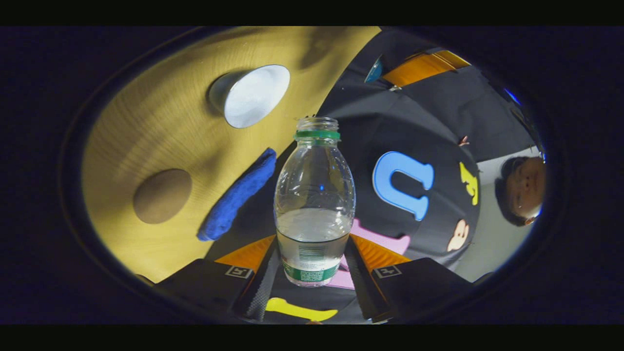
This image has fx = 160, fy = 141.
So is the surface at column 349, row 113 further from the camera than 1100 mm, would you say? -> no
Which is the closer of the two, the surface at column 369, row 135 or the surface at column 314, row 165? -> surface at column 314, row 165
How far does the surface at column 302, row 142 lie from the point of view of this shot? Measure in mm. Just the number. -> 104
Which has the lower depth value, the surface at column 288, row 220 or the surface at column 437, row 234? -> surface at column 288, row 220
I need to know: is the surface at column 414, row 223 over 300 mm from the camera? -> yes
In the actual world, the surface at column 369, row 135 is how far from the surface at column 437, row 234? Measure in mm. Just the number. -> 613
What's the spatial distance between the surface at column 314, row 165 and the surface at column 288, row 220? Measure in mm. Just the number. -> 47
